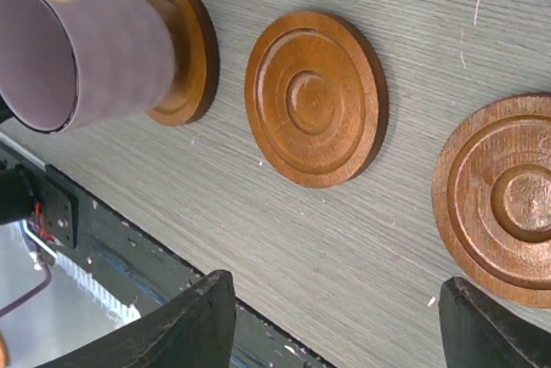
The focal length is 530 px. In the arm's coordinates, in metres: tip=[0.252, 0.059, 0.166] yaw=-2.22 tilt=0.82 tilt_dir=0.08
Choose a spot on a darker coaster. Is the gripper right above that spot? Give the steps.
Darker coaster: at (540, 179)
Spot straight below the gripper: (514, 186)
Error right in the picture ≈ 0.013 m
Error up in the picture ≈ 0.005 m
Picture right, in the arm's axes = (cos(yaw), sin(yaw)) = (cos(-2.22), sin(-2.22)) = (-0.605, -0.797)
Picture up, in the arm's axes = (-sin(yaw), cos(yaw)) = (0.797, -0.605)
Move = error right × picture right + error up × picture up = 0.013 × (-0.605, -0.797) + 0.005 × (0.797, -0.605) = (-0.004, -0.013) m
New position = tip + move = (0.252, 0.059) + (-0.004, -0.013) = (0.248, 0.046) m
Length of the move = √((-0.004)² + (-0.013)²) = 0.014 m
Lined up (within 0.02 m)? 0.014 < 0.02, so yes
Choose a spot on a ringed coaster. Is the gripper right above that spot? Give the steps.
Ringed coaster: at (183, 106)
Spot straight below the gripper: (514, 186)
Error right in the picture ≈ -0.256 m
Error up in the picture ≈ 0.029 m
Picture right, in the arm's axes = (cos(yaw), sin(yaw)) = (cos(-2.22), sin(-2.22)) = (-0.605, -0.797)
Picture up, in the arm's axes = (-sin(yaw), cos(yaw)) = (0.797, -0.605)
Move = error right × picture right + error up × picture up = -0.256 × (-0.605, -0.797) + 0.029 × (0.797, -0.605) = (0.178, 0.186) m
New position = tip + move = (0.252, 0.059) + (0.178, 0.186) = (0.430, 0.245) m
Length of the move = √(0.178² + 0.186²) = 0.257 m
Lined up (within 0.02 m)? 0.257 ≥ 0.02, so no
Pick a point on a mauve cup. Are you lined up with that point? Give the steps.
Mauve cup: at (79, 50)
Spot straight below the gripper: (514, 186)
Error right in the picture ≈ -0.234 m
Error up in the picture ≈ 0.068 m
Picture right, in the arm's axes = (cos(yaw), sin(yaw)) = (cos(-2.22), sin(-2.22)) = (-0.605, -0.797)
Picture up, in the arm's axes = (-sin(yaw), cos(yaw)) = (0.797, -0.605)
Move = error right × picture right + error up × picture up = -0.234 × (-0.605, -0.797) + 0.068 × (0.797, -0.605) = (0.196, 0.145) m
New position = tip + move = (0.252, 0.059) + (0.196, 0.145) = (0.448, 0.204) m
Length of the move = √(0.196² + 0.145²) = 0.244 m
Lined up (within 0.02 m)? 0.244 ≥ 0.02, so no
